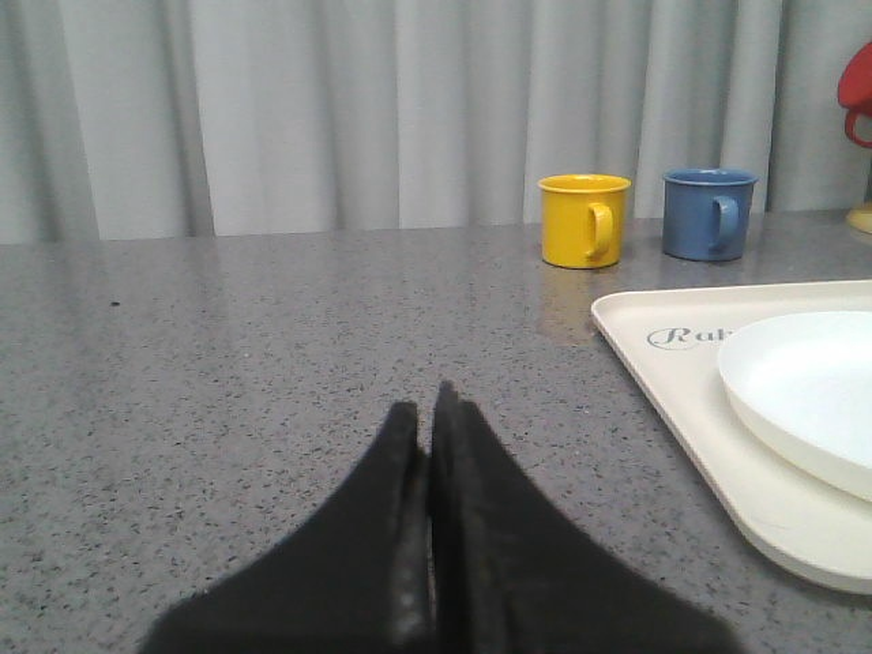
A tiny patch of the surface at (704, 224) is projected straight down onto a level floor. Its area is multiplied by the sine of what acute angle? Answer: about 5 degrees
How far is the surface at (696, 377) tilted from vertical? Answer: about 90 degrees
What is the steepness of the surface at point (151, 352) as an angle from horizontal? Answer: about 0 degrees
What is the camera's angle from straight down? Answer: about 68 degrees
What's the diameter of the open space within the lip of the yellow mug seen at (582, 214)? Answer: about 6.9 centimeters
